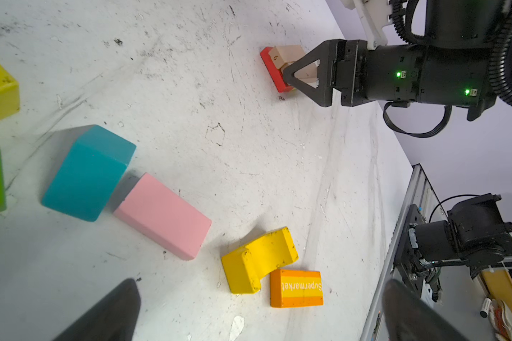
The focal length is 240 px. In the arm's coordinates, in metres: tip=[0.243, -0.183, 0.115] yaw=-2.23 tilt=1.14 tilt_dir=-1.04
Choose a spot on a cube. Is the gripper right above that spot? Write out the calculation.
Cube: pixel (295, 286)
Going straight down, the gripper lands at: (163, 303)
Gap right in the picture ~ 0.112 m
Gap up in the picture ~ 0.012 m
Picture right, in the arm's axes = (cos(yaw), sin(yaw)) = (cos(-2.23), sin(-2.23)) = (-0.612, -0.790)
Picture up, in the arm's axes = (-sin(yaw), cos(yaw)) = (0.790, -0.612)
Move = gap right * picture right + gap up * picture up = 0.112 * (-0.612, -0.790) + 0.012 * (0.790, -0.612) = (-0.059, -0.096) m
Goal = tip + move = (0.243, -0.183) + (-0.059, -0.096) = (0.184, -0.279) m
Distance to move = sqrt((-0.059)**2 + (-0.096)**2) = 0.113 m
Lined up (within 0.02 m)? 0.113 >= 0.02, so no
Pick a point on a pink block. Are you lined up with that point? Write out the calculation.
Pink block: pixel (153, 210)
Going straight down, the gripper lands at: (163, 303)
Gap right in the picture ~ -0.024 m
Gap up in the picture ~ 0.050 m
Picture right, in the arm's axes = (cos(yaw), sin(yaw)) = (cos(-2.23), sin(-2.23)) = (-0.612, -0.790)
Picture up, in the arm's axes = (-sin(yaw), cos(yaw)) = (0.790, -0.612)
Move = gap right * picture right + gap up * picture up = -0.024 * (-0.612, -0.790) + 0.050 * (0.790, -0.612) = (0.054, -0.012) m
Goal = tip + move = (0.243, -0.183) + (0.054, -0.012) = (0.297, -0.195) m
Distance to move = sqrt(0.054**2 + (-0.012)**2) = 0.055 m
Lined up (within 0.02 m)? 0.055 >= 0.02, so no
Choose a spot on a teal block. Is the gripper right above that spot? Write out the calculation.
Teal block: pixel (98, 159)
Going straight down, the gripper lands at: (163, 303)
Gap right in the picture ~ -0.063 m
Gap up in the picture ~ 0.068 m
Picture right, in the arm's axes = (cos(yaw), sin(yaw)) = (cos(-2.23), sin(-2.23)) = (-0.612, -0.790)
Picture up, in the arm's axes = (-sin(yaw), cos(yaw)) = (0.790, -0.612)
Move = gap right * picture right + gap up * picture up = -0.063 * (-0.612, -0.790) + 0.068 * (0.790, -0.612) = (0.092, 0.008) m
Goal = tip + move = (0.243, -0.183) + (0.092, 0.008) = (0.335, -0.175) m
Distance to move = sqrt(0.092**2 + 0.008**2) = 0.092 m
Lined up (within 0.02 m)? 0.092 >= 0.02, so no
